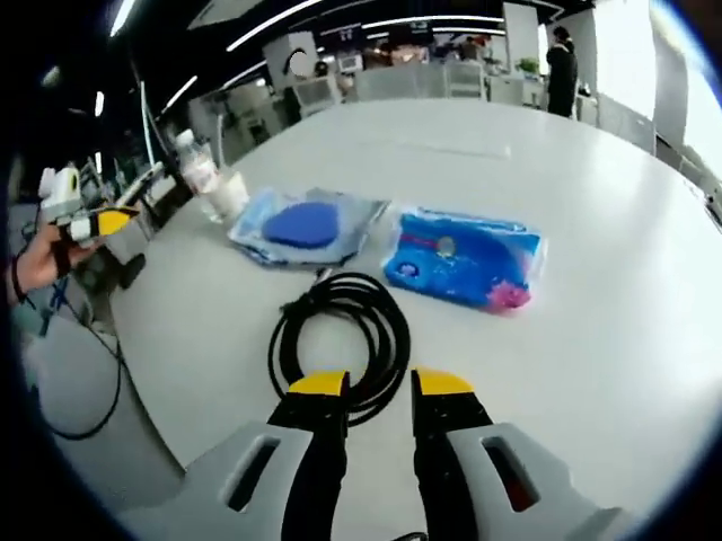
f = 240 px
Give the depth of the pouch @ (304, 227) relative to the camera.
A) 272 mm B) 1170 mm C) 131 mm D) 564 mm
A
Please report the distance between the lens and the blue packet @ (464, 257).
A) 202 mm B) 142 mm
A
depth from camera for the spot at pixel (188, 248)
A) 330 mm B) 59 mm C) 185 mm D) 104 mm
A
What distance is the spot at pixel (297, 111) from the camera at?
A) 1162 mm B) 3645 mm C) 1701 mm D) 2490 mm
D
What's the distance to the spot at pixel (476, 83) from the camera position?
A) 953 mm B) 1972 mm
B
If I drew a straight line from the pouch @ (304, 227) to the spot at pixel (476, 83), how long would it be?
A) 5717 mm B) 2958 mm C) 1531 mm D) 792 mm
B
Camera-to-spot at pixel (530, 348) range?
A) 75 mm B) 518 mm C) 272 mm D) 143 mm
D
